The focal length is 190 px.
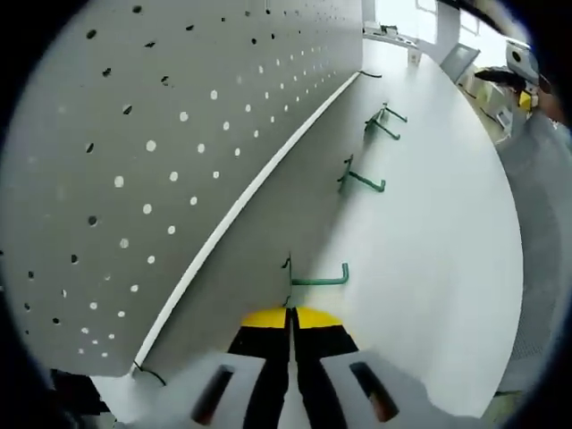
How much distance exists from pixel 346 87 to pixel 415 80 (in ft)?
0.943

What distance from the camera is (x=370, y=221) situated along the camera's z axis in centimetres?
15.1

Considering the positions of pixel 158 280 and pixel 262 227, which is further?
pixel 262 227

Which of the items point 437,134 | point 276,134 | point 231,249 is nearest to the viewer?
point 231,249

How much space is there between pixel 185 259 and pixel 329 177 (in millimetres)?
150

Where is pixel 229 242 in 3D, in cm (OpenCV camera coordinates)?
(-5.2, 2.1, 15.8)

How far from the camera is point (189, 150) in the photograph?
0.101 meters

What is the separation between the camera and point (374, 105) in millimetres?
251

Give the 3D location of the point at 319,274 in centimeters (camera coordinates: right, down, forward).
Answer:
(2.3, 4.1, 13.5)

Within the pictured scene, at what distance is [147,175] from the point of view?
0.080 meters

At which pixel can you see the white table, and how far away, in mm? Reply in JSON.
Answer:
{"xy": [429, 268], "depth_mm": 121}

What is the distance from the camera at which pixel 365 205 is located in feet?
0.523

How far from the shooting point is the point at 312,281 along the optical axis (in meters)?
0.133

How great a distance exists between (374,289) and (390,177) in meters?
0.114

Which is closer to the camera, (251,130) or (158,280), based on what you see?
(158,280)

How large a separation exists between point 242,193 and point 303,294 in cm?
10.2

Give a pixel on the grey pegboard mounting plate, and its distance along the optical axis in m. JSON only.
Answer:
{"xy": [170, 134], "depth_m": 0.083}

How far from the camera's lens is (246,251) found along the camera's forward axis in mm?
152

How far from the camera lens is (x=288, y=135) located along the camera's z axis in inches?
7.85

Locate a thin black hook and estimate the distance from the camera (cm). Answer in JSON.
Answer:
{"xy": [367, 74], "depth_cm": 34.4}
